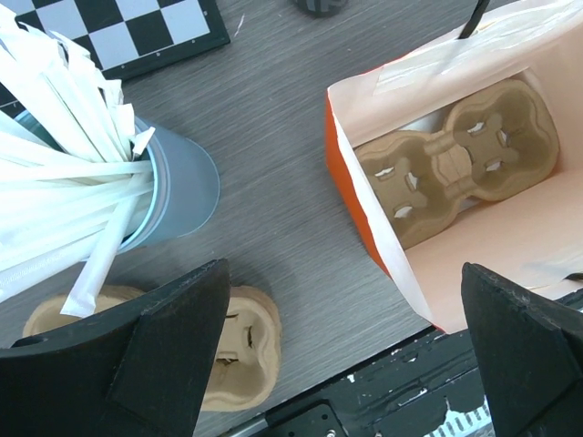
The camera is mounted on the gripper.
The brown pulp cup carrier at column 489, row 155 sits 32.7 centimetres from the gripper's fingertips.
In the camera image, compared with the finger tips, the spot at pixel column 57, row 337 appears lower.
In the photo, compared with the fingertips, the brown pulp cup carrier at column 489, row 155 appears higher.
